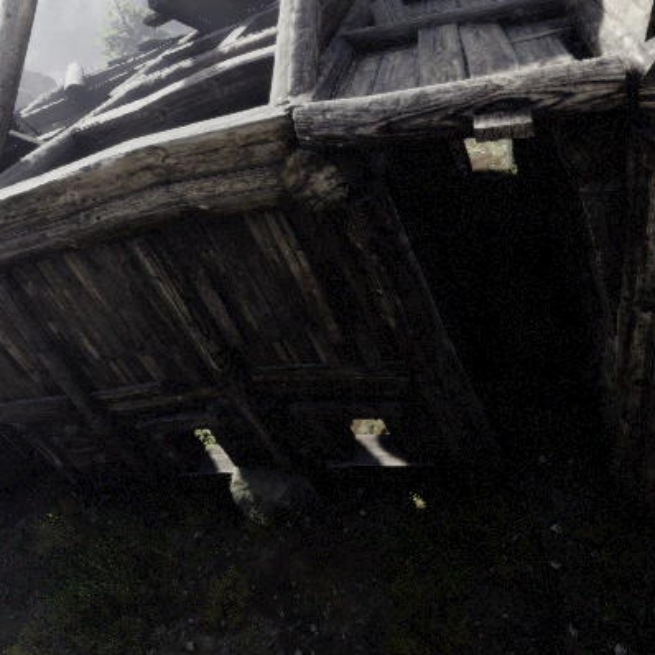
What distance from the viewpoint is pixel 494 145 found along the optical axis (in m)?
14.9

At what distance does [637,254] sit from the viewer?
170 inches

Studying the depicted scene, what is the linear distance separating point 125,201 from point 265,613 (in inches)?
194

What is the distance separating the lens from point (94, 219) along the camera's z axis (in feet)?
17.4

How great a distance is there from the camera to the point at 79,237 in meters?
5.49

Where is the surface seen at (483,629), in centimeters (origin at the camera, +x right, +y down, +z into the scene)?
(155, 300, 584)

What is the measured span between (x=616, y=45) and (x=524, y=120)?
1206 mm

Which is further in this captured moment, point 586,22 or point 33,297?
point 33,297

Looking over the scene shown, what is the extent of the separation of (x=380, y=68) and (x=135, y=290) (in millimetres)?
3637

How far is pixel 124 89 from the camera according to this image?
8743 millimetres

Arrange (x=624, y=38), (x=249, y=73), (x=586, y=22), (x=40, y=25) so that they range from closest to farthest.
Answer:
(x=624, y=38), (x=586, y=22), (x=249, y=73), (x=40, y=25)

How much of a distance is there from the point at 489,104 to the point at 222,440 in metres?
5.51

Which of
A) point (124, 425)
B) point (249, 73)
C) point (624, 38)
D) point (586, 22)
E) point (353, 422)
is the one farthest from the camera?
point (353, 422)

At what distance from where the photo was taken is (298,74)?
444 cm

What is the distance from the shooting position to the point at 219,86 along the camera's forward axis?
21.0 ft

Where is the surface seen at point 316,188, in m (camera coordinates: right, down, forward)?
(-0.10, -1.23, 4.47)

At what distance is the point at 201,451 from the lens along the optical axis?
827 centimetres

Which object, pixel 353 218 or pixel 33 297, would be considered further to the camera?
pixel 33 297

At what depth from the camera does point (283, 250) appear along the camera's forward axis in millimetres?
5127

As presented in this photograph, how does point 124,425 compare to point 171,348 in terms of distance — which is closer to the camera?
point 171,348

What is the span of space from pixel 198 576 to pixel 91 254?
436 cm

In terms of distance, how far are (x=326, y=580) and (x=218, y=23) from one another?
39.4ft

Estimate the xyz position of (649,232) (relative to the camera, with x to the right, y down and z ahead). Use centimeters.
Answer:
(248, -76, 414)
